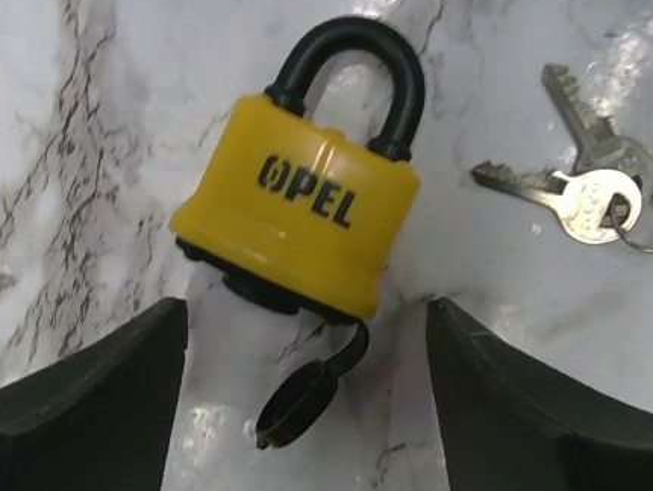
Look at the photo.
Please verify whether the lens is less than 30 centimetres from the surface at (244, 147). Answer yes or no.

Yes.

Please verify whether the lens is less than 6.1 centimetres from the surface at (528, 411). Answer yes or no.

No.

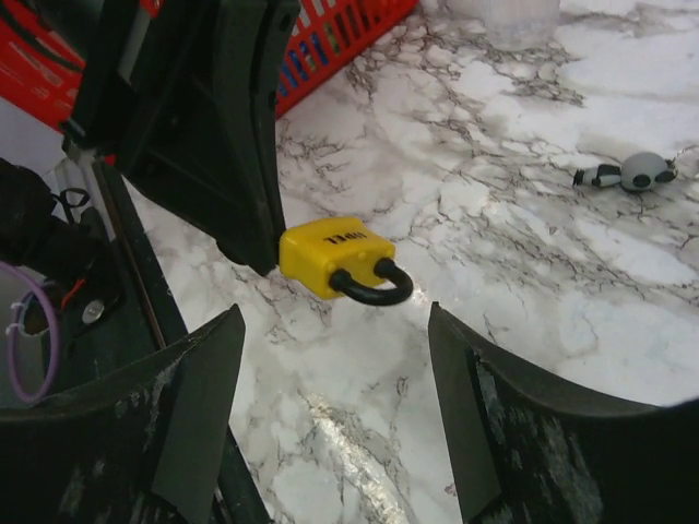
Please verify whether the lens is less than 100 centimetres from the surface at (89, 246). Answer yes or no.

Yes.

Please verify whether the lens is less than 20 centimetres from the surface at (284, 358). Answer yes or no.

No.

